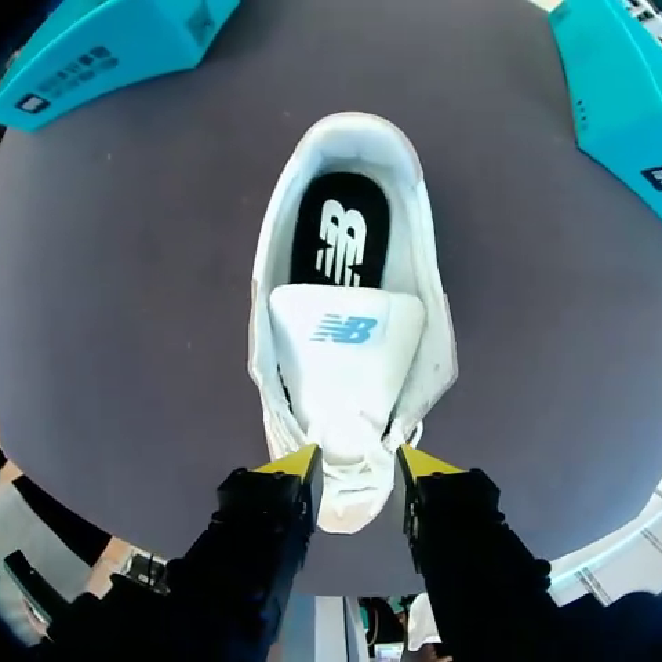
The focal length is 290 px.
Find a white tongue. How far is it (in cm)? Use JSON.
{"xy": [348, 341], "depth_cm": 12.7}
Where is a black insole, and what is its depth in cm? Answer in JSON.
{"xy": [342, 231], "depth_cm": 16.9}
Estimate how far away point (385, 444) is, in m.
0.149
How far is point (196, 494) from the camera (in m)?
0.251
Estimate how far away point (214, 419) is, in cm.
23.3
